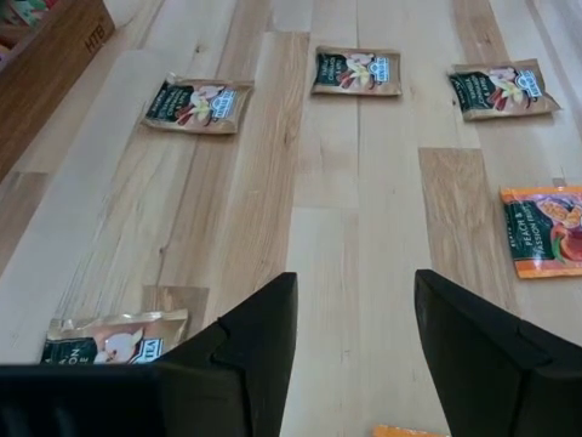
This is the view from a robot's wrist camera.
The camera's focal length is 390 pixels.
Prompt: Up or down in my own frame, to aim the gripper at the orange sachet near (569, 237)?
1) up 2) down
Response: 2)

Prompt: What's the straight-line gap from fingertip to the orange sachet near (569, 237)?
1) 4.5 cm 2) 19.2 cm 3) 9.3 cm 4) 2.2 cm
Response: 2)

